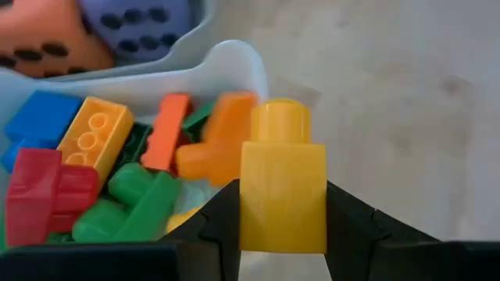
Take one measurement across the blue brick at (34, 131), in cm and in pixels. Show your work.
Physical size ~ 6.0 cm
Edge pixels: (5, 167), (65, 95)
Size in pixels = sqrt((65 - 5)**2 + (167 - 95)**2) = 94 px
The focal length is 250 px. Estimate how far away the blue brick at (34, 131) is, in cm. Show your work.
Distance = focal length * physical size / size in pixels = 250 * 6.0 / 94 = 16.0 cm
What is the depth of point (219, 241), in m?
0.061
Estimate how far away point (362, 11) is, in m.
0.284
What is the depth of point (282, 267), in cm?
19.0
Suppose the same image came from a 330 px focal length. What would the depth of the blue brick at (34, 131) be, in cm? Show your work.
Distance = focal length * physical size / size in pixels = 330 * 6.0 / 94 = 21.1 cm
